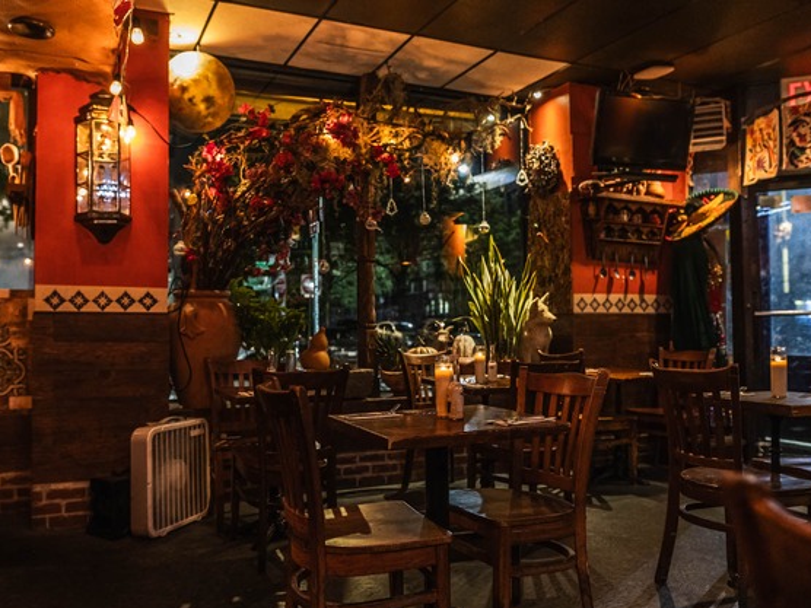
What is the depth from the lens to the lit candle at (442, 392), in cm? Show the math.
Edges: (444, 360), (444, 417)
Actual size across the view ≈ 24.1 cm
Size in the image = 417 − 360 = 57 px
Focal length ≈ 700 px
Distance from the camera = focal length × actual size / size in the image = 700 × 24.1 / 57 = 296.0 cm
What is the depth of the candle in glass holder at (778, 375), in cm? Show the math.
Edges: (778, 346), (778, 398)
Actual size across the view ≈ 28.0 cm
Size in the image = 398 − 346 = 52 px
Distance from the camera = focal length × actual size / size in the image = 700 × 28.0 / 52 = 376.9 cm
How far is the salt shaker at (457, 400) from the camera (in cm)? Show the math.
Edges: (456, 380), (456, 420)
Actual size across the view ≈ 16.3 cm
Size in the image = 420 − 380 = 40 px
Distance from the camera = focal length × actual size / size in the image = 700 × 16.3 / 40 = 285.2 cm
